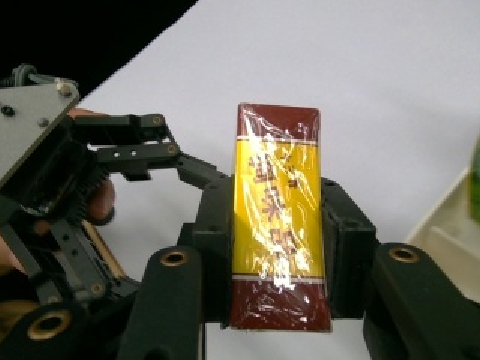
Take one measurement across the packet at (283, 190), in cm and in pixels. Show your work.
Real span ≈ 6.6 cm
Edge pixels: (280, 328), (286, 106)
Apparent span = √((286 - 280)² + (328 - 106)²) = 222 px
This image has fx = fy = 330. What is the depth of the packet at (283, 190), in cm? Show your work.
Distance = focal length · real span / apparent span = 330 · 6.6 / 222 = 9.8 cm
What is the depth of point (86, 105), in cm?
55.1
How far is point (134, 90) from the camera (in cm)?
52.3
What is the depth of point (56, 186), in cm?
18.0
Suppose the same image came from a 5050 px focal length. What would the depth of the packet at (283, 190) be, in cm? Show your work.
Distance = focal length · real span / apparent span = 5050 · 6.6 / 222 = 150.1 cm
